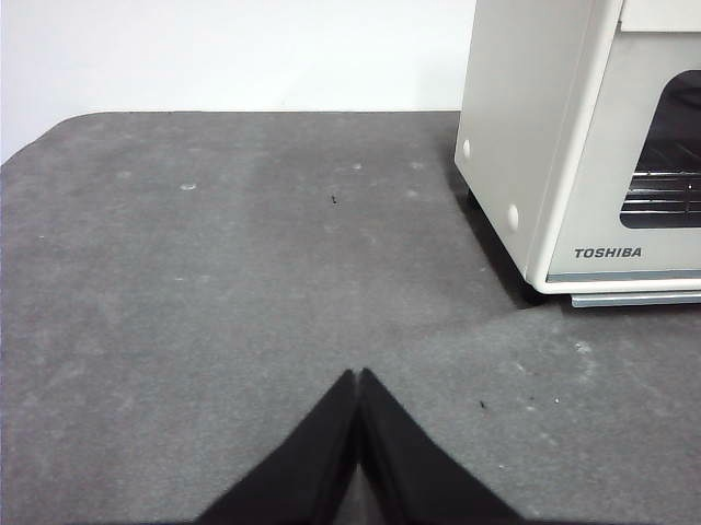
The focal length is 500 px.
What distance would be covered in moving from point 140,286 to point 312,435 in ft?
0.99

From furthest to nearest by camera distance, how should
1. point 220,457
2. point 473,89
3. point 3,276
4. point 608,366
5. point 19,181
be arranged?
point 19,181
point 473,89
point 3,276
point 608,366
point 220,457

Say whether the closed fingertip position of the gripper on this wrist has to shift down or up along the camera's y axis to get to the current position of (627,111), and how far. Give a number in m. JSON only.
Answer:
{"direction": "up", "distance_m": 0.105}

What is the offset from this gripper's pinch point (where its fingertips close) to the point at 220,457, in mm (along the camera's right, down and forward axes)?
(-67, 64, 116)

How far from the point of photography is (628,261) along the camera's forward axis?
11.94 inches

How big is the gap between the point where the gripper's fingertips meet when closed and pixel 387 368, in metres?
0.17

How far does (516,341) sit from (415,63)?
48.1cm

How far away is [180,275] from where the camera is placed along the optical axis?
14.31 inches

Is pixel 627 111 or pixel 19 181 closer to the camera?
pixel 627 111

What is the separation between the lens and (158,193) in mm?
475

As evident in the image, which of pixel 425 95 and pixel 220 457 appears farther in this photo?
pixel 425 95

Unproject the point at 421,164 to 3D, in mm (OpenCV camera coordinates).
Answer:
(69, -109, 547)

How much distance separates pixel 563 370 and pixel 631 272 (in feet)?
0.25

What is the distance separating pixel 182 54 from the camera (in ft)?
2.10

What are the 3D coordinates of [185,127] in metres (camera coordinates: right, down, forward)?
(-0.220, -0.173, 0.636)

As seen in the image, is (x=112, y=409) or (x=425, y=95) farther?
(x=425, y=95)

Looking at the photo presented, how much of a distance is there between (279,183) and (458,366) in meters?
0.29

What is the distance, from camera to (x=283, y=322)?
32.2 cm

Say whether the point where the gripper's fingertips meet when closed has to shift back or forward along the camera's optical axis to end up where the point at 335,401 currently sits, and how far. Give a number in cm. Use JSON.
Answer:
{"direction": "back", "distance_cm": 2.2}

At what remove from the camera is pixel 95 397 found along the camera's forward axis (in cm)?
26.8

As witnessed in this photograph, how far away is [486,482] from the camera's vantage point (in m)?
0.23

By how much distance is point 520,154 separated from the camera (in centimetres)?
31.7

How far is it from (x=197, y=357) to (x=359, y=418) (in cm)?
21.3

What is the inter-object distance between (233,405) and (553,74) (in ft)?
0.81

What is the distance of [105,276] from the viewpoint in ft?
1.18

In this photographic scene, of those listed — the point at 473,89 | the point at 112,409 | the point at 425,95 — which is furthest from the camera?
the point at 425,95

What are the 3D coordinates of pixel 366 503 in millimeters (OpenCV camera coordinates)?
(3, 107, 222)
